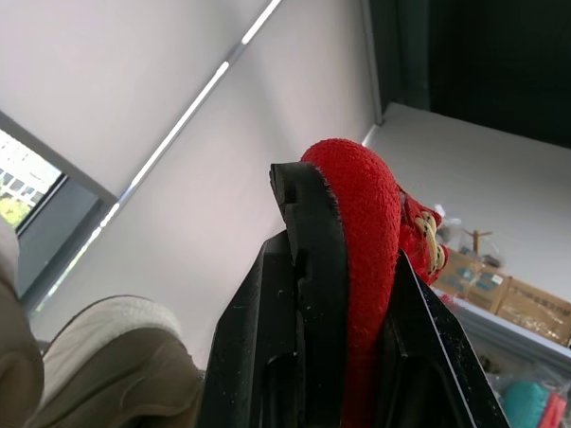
* **camera depth of point (116,175) (millimetres):** 1107
* **deeper of point (186,416) and point (309,398):** point (186,416)
* **estimated depth of point (96,348) (millimetres):** 232
* **direct distance the red shoe at (363,230)–point (186,416) (millimetres):** 202
* **camera-to-red shoe at (363,230) distance (millimetres):** 66
* **range to point (304,170) (millimetres):** 80
